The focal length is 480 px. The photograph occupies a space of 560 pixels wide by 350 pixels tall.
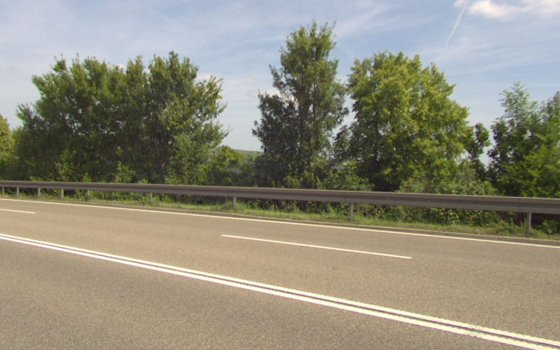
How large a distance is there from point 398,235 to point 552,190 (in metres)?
4.36

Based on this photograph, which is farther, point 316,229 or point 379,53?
point 379,53

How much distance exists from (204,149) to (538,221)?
12381mm

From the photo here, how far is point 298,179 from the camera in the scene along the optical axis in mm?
17015

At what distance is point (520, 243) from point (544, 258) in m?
1.65

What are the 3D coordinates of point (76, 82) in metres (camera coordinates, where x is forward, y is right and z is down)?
(23.26, -10.29, -4.52)

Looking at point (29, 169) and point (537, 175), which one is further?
point (29, 169)

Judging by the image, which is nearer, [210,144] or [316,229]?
[316,229]

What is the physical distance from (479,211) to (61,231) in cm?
1076

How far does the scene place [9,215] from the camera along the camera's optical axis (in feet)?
47.6

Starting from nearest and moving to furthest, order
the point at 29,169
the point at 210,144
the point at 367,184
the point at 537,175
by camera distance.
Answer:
the point at 537,175
the point at 367,184
the point at 210,144
the point at 29,169

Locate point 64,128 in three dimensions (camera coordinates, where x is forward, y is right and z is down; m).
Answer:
(25.22, -11.88, -2.48)

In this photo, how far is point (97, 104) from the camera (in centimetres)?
2601

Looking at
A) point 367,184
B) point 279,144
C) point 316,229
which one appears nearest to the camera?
point 316,229

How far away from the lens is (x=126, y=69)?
82.0 feet

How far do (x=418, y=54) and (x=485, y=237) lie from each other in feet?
26.0

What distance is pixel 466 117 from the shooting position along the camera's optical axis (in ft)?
54.3

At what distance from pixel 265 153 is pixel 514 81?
818 cm

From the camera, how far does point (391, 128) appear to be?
16.4 meters

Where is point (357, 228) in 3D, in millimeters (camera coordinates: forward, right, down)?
(12244, 1872, 1281)

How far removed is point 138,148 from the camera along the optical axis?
75.4ft

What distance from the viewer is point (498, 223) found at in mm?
13292

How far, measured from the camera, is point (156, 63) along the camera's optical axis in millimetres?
23661
